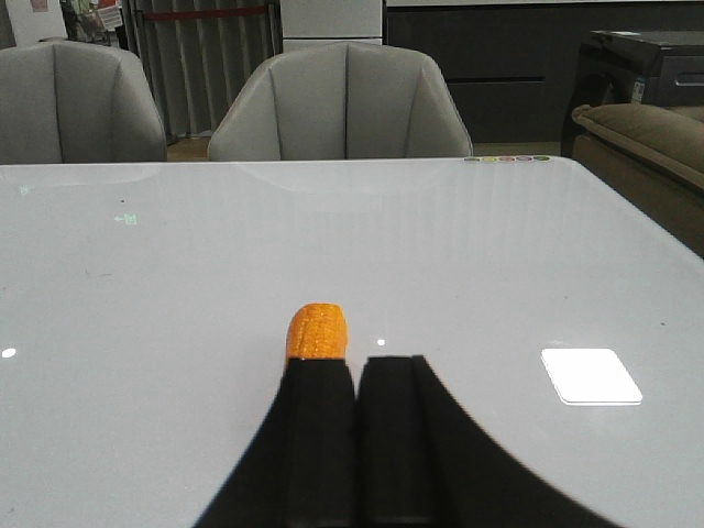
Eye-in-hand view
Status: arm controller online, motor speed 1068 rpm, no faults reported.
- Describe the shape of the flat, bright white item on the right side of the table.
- It is a four-sided shape with straight edges, like a square or rectangle seen at an angle.
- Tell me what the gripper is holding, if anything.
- The gripper doesn't appear to be holding anything; its dark fingers look closed together.
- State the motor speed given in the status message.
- The motor speed is 1068 rpm.
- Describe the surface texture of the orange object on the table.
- It has a bumpy surface covered in small kernel-like bumps.
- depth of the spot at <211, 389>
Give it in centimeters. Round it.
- ~39 centimeters
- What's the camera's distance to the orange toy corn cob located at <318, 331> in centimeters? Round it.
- ~38 centimeters
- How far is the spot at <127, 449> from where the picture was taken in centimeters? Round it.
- ~34 centimeters
